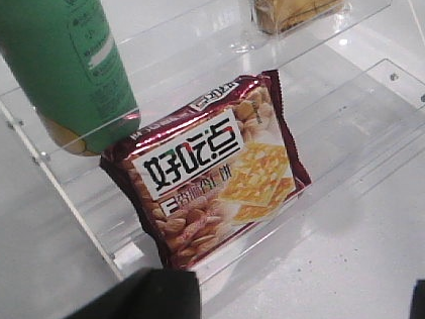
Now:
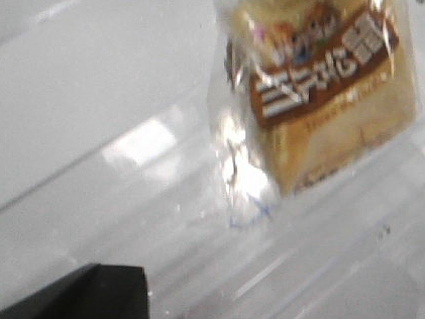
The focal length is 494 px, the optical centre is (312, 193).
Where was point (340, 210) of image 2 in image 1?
[317, 100]
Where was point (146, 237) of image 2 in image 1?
hidden
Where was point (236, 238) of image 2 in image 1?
hidden
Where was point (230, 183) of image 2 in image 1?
[252, 28]
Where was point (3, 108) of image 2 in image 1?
hidden
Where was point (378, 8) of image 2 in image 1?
out of view
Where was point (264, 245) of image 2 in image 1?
hidden
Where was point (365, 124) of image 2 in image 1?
out of view
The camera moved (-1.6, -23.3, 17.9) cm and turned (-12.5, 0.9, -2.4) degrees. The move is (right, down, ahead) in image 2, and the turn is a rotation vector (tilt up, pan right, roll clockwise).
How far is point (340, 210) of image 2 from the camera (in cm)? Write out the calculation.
In image 1: (317, 100)
Lens distortion: small
Without the rotation = (317, 100) rotated by (12.5, -0.9, 2.4) degrees = (316, -18)
Shift in y = -18 - 210 = -228 px
Pixels from centre = -18 - 193 = -211 px
Depth = (focal length × move down - pixels from centre × move ahead) / shift = (494 × (-23.3) - (-211) × 17.9) / (-228) = (-11510.2 - (-3776.9)) / (-228) = -7733.3 / (-228) = 33.9 cm
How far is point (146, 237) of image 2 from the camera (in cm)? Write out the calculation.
In image 1: hidden, so can't triangulate
Estimated depth ≈ 32.3 cm
